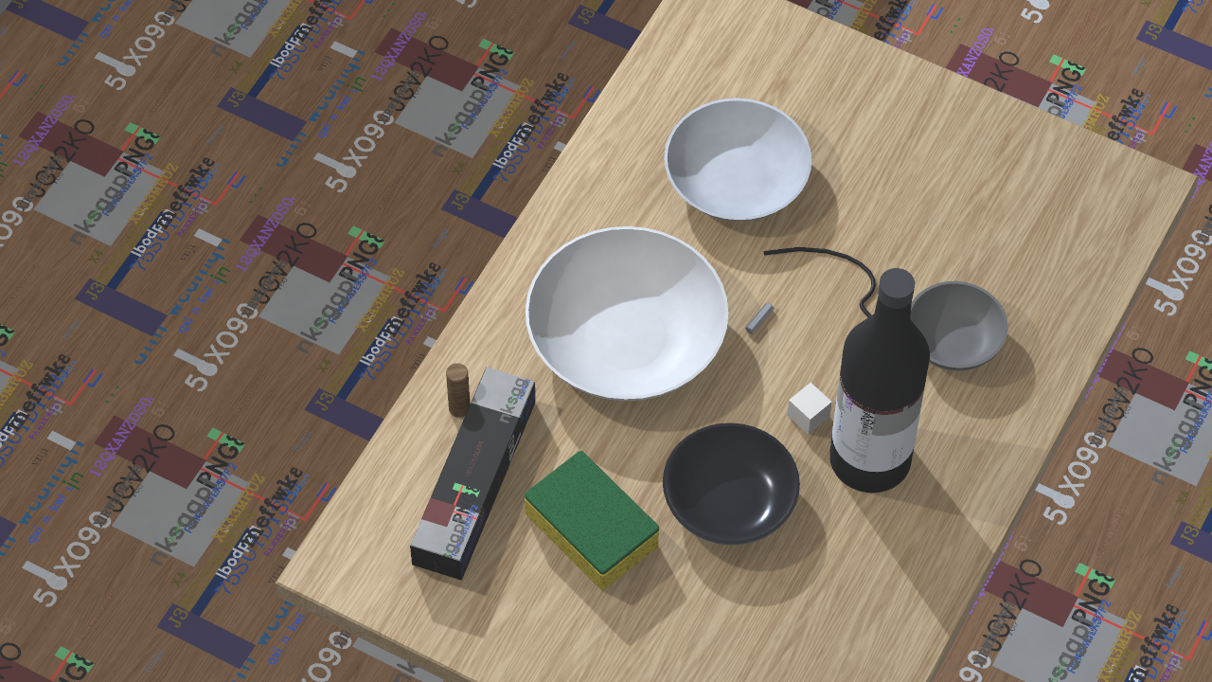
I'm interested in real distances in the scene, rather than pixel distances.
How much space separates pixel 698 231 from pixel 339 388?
0.964 meters

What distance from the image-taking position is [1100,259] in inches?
120.82

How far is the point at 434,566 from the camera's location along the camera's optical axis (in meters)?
2.882

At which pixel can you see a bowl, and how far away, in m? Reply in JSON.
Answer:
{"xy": [731, 483], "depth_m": 2.935}

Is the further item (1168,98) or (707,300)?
(1168,98)

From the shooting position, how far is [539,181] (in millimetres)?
4097

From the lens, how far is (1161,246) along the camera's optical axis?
3.078m

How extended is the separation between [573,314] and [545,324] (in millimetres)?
36

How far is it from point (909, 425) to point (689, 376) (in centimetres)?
22.8

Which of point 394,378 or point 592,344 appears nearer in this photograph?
point 592,344

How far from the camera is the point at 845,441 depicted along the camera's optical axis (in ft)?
9.455

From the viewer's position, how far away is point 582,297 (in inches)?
119.49

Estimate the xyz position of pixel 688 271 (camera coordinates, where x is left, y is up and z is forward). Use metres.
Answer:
(-0.079, 0.066, 3.028)

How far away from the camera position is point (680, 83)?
3.174m

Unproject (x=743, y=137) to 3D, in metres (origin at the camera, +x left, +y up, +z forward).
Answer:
(-0.135, 0.199, 3.133)

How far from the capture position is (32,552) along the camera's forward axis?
381.7cm

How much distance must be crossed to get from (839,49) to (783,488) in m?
0.512

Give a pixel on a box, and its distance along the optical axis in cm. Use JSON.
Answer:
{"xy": [472, 474], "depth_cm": 289.9}
